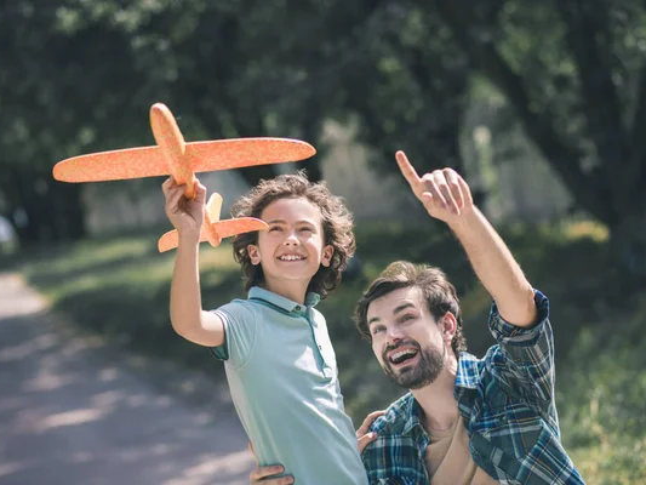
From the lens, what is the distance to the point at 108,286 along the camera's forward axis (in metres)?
17.5

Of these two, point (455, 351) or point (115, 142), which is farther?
point (115, 142)

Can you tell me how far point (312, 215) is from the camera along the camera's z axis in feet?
10.3

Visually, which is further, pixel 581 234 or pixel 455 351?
pixel 581 234

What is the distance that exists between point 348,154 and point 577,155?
13124mm

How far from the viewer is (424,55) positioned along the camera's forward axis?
37.9ft

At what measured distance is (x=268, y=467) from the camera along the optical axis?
2919 mm

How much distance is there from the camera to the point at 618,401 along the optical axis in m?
6.63

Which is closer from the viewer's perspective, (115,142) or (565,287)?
(565,287)

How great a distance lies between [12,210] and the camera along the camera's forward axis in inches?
1457

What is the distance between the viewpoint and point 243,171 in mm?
12172

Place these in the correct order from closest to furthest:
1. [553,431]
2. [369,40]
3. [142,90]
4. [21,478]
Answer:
[553,431] → [21,478] → [369,40] → [142,90]

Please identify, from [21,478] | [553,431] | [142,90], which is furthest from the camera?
[142,90]

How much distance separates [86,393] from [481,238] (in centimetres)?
826

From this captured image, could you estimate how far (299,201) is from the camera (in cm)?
316

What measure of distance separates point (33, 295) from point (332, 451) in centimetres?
1827

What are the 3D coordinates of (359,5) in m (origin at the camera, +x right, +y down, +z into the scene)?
(0.33, -2.14, 9.61)

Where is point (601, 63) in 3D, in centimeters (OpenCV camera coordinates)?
(251, -161, 957)

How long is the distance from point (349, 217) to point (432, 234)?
244 inches

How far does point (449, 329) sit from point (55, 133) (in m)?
10.5

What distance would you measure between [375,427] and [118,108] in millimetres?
9047

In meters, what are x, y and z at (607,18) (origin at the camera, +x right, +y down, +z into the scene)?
(2.43, -1.91, 9.08)

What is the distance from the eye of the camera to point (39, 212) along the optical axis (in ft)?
114
